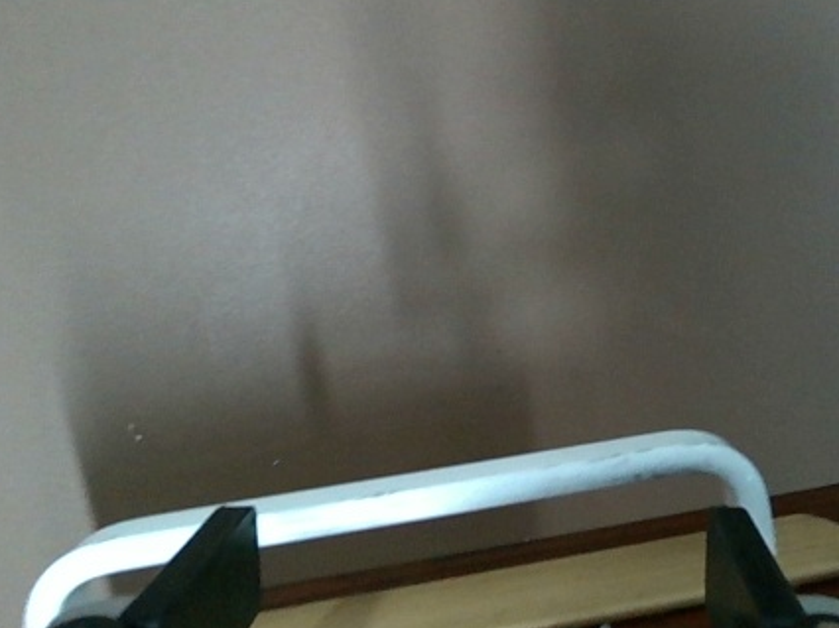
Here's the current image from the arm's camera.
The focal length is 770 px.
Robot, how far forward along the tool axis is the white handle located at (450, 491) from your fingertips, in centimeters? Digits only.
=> 1.1
